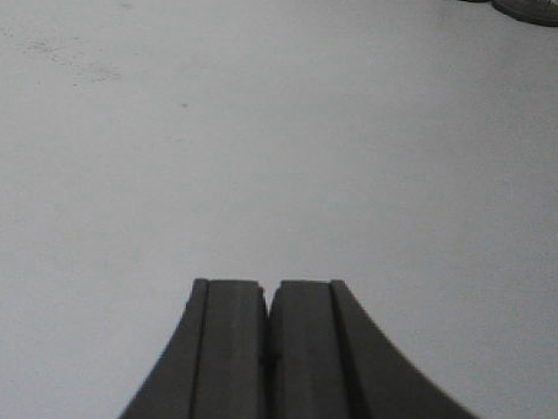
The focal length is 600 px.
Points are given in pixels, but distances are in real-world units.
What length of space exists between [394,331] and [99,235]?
66.2cm

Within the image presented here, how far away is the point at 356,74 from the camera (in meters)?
2.103

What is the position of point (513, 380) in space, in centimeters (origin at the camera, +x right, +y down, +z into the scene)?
(46.1, 33.5, 124.1)

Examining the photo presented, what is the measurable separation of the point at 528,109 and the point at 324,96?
0.722 m

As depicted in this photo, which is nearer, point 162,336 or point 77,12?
point 162,336

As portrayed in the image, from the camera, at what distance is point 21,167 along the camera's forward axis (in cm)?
146.2

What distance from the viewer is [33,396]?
3.442 ft

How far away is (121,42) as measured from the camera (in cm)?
201.1

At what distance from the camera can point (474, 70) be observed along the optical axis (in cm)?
227.2

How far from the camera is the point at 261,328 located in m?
0.136

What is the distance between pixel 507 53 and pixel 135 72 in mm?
1501

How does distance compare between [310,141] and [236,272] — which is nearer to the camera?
[236,272]

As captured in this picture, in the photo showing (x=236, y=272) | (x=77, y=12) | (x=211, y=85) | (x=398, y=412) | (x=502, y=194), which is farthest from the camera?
(x=77, y=12)

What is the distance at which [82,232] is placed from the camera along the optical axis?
134.1 centimetres

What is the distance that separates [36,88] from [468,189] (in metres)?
1.257

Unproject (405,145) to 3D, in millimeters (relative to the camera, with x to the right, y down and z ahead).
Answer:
(378, -193, 1807)

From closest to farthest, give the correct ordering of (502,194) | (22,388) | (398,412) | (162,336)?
(398,412)
(22,388)
(162,336)
(502,194)

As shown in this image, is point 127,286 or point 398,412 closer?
point 398,412

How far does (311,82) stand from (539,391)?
3.838 ft

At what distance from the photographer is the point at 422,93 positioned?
2068 millimetres

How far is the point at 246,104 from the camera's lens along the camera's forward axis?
1.840 meters

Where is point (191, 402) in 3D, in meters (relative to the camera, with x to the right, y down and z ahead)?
(-0.016, 0.035, 0.113)

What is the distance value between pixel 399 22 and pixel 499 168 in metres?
0.997
